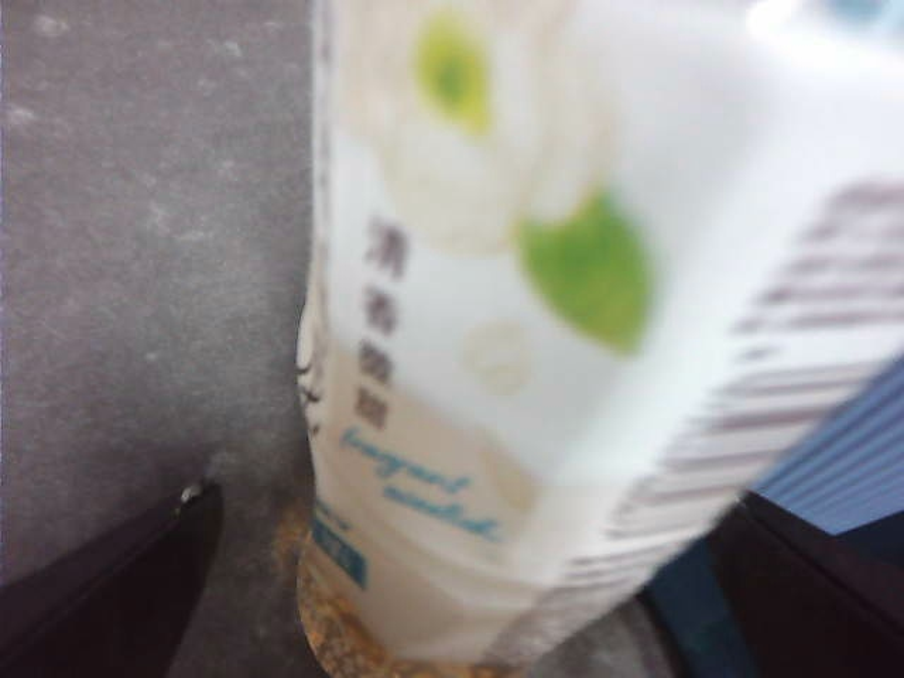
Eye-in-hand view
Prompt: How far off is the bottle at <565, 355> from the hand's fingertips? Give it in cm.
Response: 8.6 centimeters

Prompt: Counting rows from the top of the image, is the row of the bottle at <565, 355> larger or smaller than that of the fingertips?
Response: smaller

